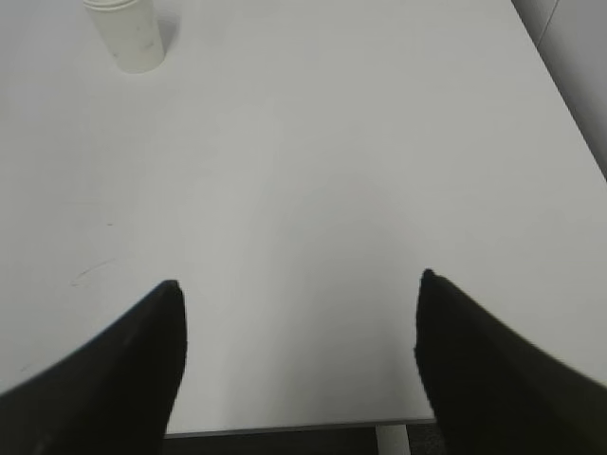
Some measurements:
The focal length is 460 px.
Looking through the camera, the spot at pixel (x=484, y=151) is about 43.4 cm away.
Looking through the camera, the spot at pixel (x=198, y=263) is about 37.2 cm away.
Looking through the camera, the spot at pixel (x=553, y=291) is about 35.5 cm away.
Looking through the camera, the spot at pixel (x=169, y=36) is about 53.5 cm away.
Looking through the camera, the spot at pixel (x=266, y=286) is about 36.0 cm away.
